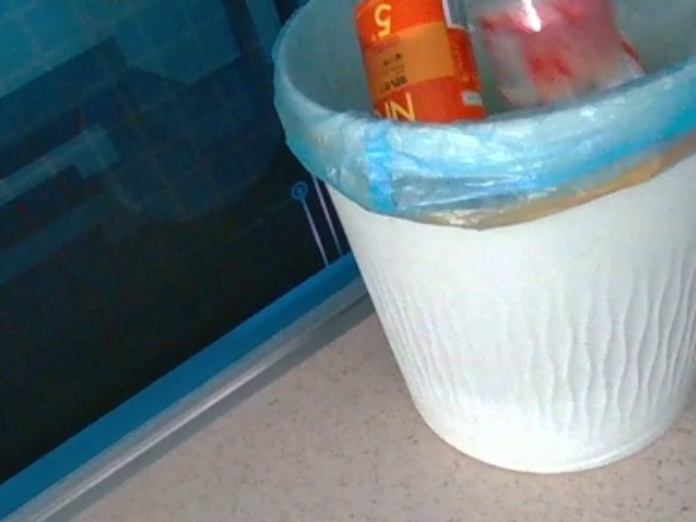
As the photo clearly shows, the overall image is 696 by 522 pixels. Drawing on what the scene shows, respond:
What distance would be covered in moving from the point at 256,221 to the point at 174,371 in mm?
170

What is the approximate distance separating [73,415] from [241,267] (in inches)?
8.46

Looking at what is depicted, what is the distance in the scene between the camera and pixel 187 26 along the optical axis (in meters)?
0.57

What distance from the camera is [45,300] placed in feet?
1.97

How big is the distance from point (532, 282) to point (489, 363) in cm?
7.9

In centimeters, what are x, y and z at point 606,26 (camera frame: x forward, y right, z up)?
(35.8, 11.9, 10.8)

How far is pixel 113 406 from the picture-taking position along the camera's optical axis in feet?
2.25

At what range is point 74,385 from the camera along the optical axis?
0.65 metres

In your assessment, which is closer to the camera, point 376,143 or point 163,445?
point 376,143

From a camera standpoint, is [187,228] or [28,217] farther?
[187,228]

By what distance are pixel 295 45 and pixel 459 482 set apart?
0.32 metres

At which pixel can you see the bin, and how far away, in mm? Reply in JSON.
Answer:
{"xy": [572, 354], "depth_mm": 415}

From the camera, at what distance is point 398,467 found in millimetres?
546

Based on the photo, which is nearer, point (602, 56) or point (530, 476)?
point (602, 56)

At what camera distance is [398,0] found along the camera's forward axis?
0.38m

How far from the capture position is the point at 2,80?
513 millimetres

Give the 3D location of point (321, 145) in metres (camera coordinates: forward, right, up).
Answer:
(0.364, -0.014, 0.056)

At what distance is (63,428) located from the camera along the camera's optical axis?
66.4cm
